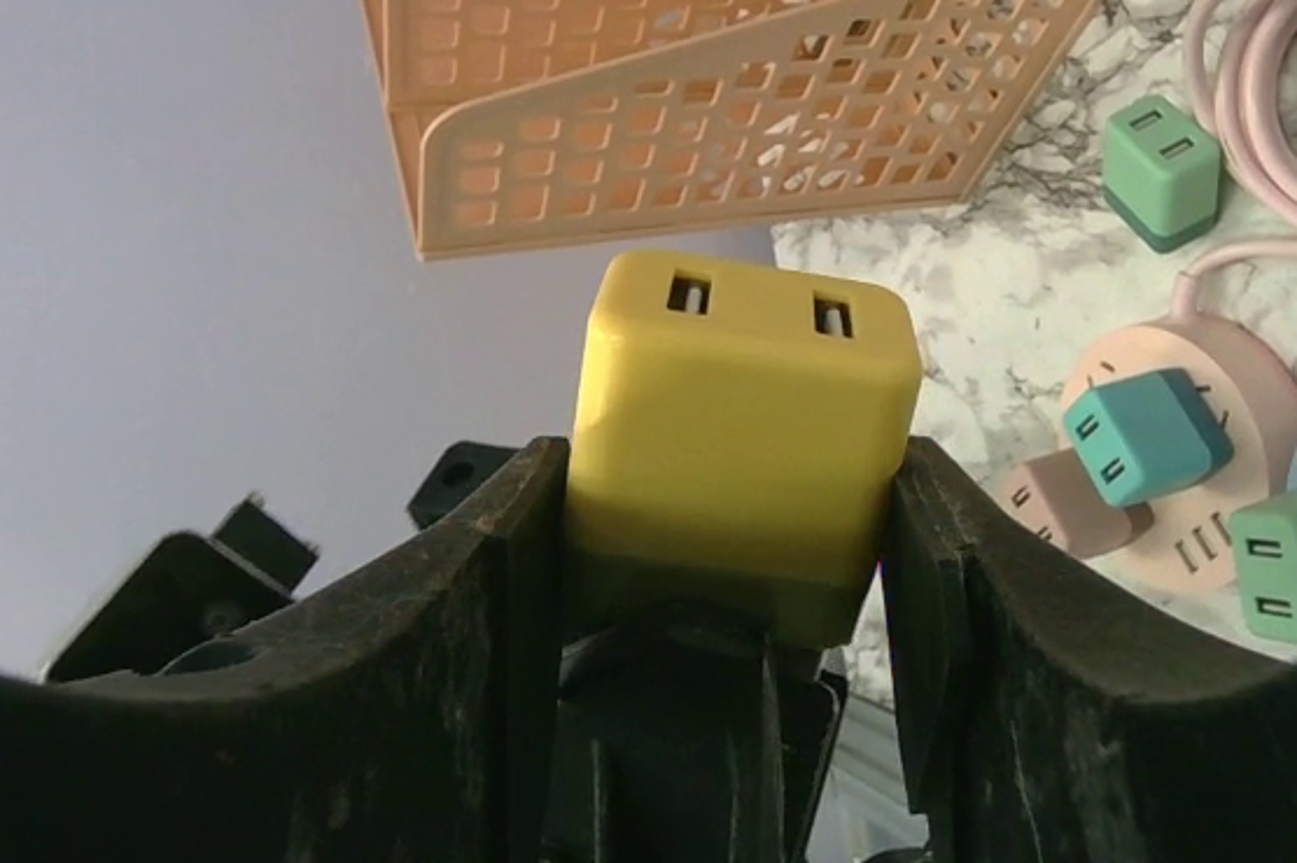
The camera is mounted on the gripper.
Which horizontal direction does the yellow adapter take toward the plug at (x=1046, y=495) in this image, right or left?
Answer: Right
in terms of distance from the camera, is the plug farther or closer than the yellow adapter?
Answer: Farther
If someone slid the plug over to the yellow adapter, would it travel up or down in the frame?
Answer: Up
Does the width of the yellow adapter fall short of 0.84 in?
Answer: No
